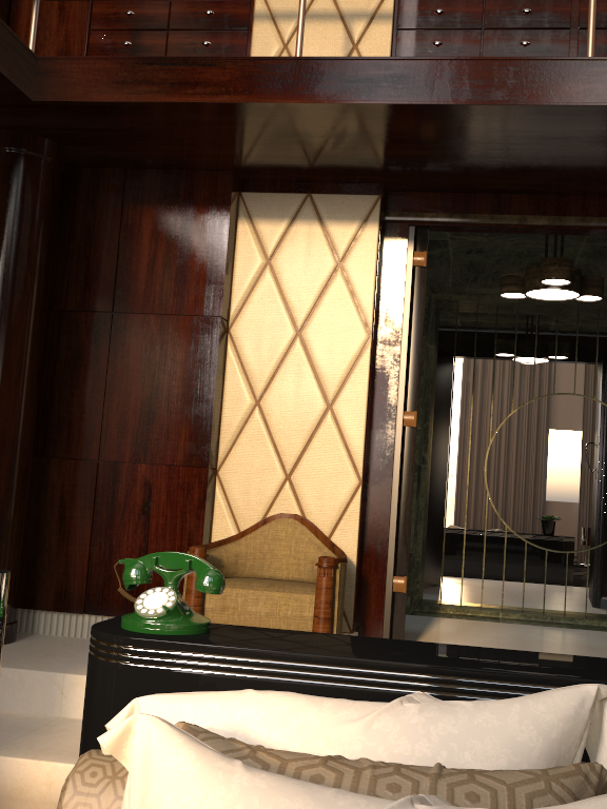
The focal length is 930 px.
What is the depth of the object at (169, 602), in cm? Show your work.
Opposite edges: (119, 588), (224, 588)
Physical span ≈ 18.2 cm
Span in pixels = 224 - 119 = 105 px
Depth = focal length × physical span / span in pixels = 930 × 18.2 / 105 = 161.2 cm
